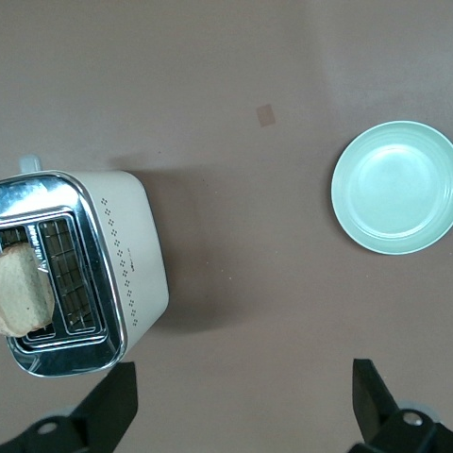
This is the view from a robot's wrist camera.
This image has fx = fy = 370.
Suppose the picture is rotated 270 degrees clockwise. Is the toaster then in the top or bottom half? Bottom.
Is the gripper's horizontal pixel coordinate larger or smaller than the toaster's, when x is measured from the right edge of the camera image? Smaller.
